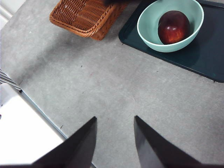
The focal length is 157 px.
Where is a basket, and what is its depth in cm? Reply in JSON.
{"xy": [85, 15], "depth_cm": 47.5}
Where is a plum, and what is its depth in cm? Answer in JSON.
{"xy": [174, 26], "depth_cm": 28.9}
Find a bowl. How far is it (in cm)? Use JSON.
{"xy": [150, 33], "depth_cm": 34.1}
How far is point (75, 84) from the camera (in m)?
0.40
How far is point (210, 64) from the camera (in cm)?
29.5
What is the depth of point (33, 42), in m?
0.54
